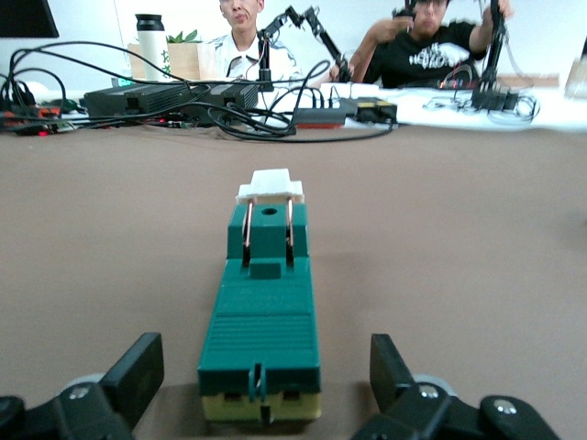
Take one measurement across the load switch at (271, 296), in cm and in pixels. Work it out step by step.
Actual span ≈ 4.2 cm
Edges: (215, 300), (314, 294)
Apparent span = √((314 − 215)² + (300 − 294)²) = 99 px
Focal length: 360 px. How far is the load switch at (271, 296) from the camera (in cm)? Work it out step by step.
Distance = focal length × actual span ÷ apparent span = 360 × 4.2 ÷ 99 = 15.3 cm
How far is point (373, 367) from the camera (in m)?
0.140
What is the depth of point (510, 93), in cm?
75.4
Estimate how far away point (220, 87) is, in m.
0.698
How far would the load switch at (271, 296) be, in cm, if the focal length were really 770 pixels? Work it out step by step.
Distance = focal length × actual span ÷ apparent span = 770 × 4.2 ÷ 99 = 32.7 cm
